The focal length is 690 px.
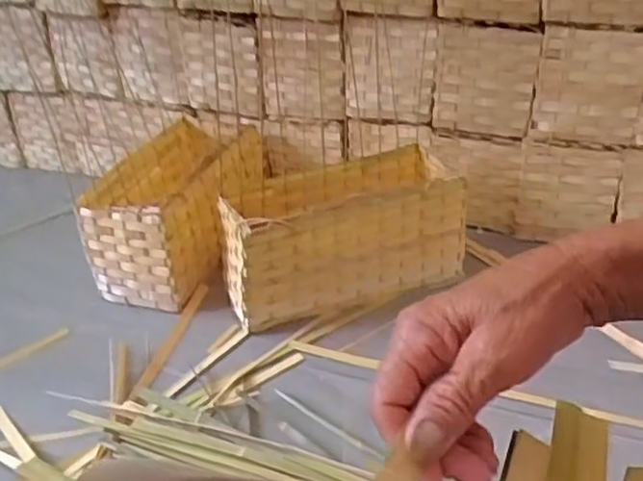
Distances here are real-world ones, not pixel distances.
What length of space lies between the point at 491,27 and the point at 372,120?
1.007 ft

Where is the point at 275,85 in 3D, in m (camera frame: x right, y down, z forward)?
(-0.099, -0.337, 1.492)

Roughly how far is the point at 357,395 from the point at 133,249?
0.490 m

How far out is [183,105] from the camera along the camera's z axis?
1628 mm

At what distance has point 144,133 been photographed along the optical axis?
1.660 meters

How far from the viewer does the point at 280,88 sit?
150.0 cm

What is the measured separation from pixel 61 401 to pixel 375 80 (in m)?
0.858

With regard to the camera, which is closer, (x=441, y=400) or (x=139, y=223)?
(x=441, y=400)

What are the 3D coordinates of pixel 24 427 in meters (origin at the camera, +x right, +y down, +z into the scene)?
(-0.451, 0.284, 1.046)

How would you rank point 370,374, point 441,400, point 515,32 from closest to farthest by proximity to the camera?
point 441,400, point 370,374, point 515,32

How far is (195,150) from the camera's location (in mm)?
1627

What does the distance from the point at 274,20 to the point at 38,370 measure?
0.825 meters

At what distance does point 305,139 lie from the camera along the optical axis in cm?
154.0

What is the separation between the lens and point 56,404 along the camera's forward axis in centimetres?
104.9

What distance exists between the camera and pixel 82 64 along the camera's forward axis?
168.1 cm

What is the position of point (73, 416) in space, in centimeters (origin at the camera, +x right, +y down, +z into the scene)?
(-36.6, 25.9, 101.7)

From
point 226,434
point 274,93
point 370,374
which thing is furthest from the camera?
point 274,93

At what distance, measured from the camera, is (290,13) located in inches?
56.12

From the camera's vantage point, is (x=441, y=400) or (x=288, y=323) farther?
(x=288, y=323)

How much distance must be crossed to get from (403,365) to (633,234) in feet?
0.412

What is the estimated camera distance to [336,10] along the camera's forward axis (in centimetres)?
139.7

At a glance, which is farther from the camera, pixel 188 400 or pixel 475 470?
pixel 188 400

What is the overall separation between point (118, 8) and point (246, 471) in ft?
3.671
